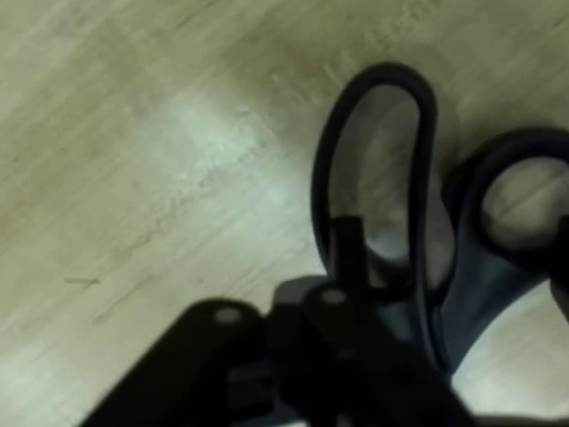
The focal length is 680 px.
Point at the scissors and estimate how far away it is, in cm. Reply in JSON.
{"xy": [436, 315], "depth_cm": 18.1}
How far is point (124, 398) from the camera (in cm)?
9.5
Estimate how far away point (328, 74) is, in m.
0.176
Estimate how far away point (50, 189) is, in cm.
19.8
